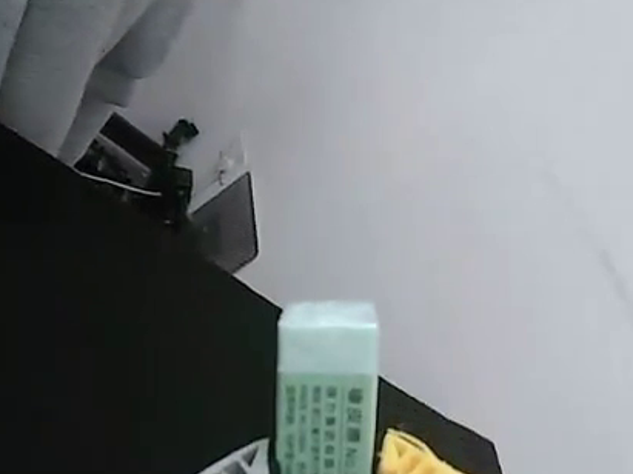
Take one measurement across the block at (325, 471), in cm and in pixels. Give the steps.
Physical size ≈ 1.6 cm
Edges: (278, 470), (372, 473)
Size in the image = √((372 − 278)² + (473 − 470)²) = 94 px
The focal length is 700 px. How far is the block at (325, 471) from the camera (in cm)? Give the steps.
Depth = focal length × physical size ÷ size in the image = 700 × 1.6 ÷ 94 = 11.9 cm
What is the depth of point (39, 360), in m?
0.377
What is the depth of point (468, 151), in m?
1.007
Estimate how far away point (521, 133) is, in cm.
96.2
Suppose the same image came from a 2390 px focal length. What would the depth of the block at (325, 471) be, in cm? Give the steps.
Depth = focal length × physical size ÷ size in the image = 2390 × 1.6 ÷ 94 = 40.7 cm
